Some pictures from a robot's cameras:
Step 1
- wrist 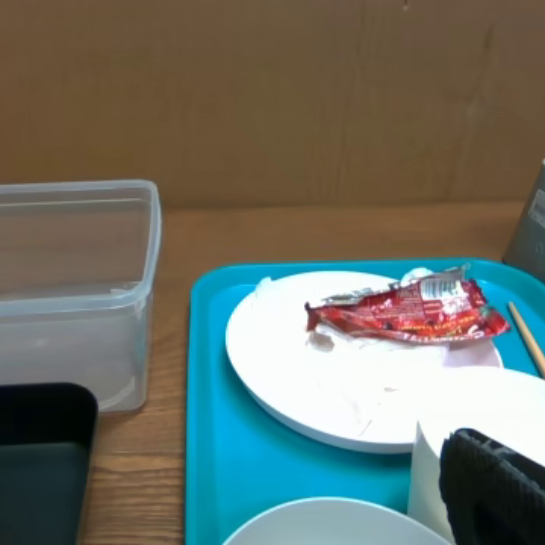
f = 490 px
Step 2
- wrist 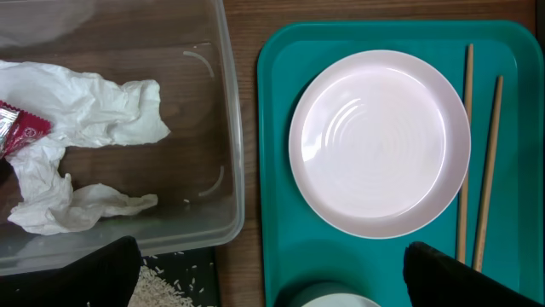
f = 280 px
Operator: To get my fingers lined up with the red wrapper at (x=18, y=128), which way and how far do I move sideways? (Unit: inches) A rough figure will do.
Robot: Left 8 inches.
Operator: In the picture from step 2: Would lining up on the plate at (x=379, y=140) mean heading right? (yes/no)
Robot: Yes.
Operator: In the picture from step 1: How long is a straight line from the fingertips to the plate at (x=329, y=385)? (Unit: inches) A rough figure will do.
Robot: About 10 inches.
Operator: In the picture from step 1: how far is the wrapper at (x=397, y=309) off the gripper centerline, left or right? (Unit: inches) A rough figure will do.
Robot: Right 5 inches.
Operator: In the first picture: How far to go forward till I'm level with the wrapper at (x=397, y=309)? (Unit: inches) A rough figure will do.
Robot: About 9 inches.
